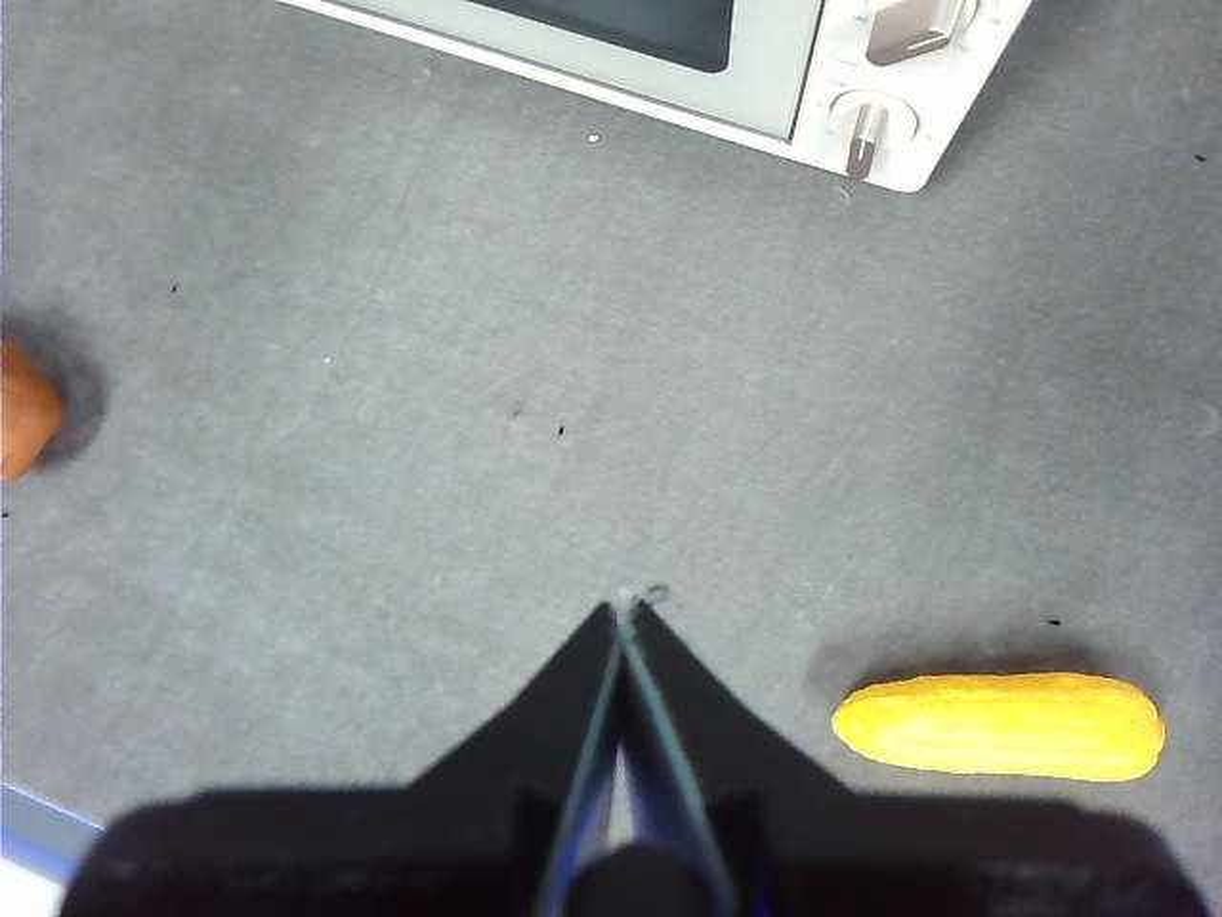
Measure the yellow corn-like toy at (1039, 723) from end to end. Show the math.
Real size ≈ 13.5 cm
Endpoints: (833, 712), (1165, 731)
Size in pixels = √((1165 − 833)² + (731 − 712)²) = 333 px
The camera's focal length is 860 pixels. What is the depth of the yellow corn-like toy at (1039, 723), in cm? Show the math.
Distance from the camera = focal length × real size ÷ size in pixels = 860 × 13.5 ÷ 333 = 34.9 cm
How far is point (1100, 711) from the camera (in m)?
0.357
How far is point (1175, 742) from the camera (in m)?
0.392
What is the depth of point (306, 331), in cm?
44.1
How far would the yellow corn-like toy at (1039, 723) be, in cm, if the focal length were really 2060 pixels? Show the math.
Distance from the camera = focal length × real size ÷ size in pixels = 2060 × 13.5 ÷ 333 = 83.5 cm
